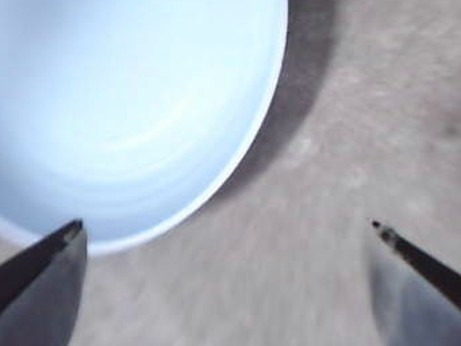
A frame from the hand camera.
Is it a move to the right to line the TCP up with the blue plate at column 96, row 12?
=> No.
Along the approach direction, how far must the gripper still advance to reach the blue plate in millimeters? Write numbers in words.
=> One hundred seventy-five millimetres.
